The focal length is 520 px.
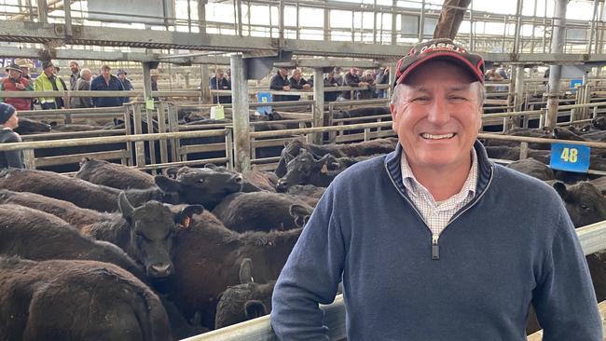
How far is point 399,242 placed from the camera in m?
1.42

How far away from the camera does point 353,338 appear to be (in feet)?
4.98

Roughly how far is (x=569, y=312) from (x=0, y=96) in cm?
963

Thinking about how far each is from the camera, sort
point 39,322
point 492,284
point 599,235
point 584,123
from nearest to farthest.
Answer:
point 492,284
point 599,235
point 39,322
point 584,123

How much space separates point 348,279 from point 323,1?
33.2 feet

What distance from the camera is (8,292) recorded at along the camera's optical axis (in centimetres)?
311

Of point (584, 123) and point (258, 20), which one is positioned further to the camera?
point (258, 20)

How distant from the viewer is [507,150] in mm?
9047

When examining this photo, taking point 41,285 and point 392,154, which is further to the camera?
point 41,285

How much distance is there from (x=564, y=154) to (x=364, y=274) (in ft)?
18.0

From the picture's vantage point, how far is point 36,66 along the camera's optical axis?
987 inches

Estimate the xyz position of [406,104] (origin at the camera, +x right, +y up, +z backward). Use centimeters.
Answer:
(31, 20, -157)

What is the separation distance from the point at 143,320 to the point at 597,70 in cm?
2620

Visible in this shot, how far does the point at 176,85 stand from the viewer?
909 inches

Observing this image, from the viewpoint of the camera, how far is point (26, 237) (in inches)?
168

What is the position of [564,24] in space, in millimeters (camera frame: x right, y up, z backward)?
(5121, 2857, -10141)

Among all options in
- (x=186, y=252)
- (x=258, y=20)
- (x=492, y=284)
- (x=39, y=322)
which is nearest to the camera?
(x=492, y=284)

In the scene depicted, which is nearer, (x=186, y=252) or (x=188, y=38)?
(x=186, y=252)

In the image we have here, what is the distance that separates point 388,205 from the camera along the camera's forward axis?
58.2 inches

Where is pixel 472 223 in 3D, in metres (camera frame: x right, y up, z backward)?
(0.46, -0.14, -1.41)

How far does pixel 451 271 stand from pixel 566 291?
0.32 m

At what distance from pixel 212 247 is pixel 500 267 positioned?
3.33 metres

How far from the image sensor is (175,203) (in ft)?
18.7
